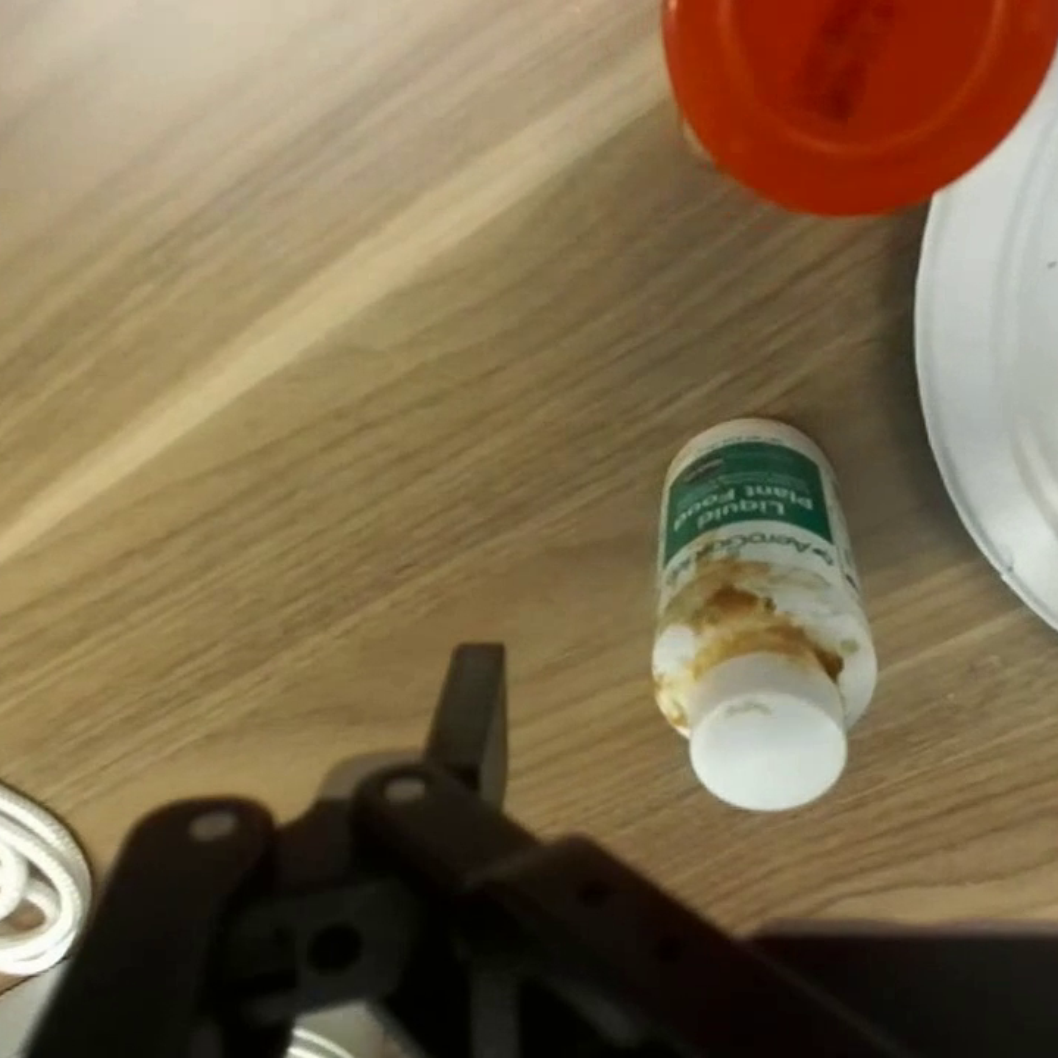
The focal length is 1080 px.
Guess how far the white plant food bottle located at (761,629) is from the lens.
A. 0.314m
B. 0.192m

B

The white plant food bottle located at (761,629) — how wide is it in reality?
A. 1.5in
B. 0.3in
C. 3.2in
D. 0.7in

A

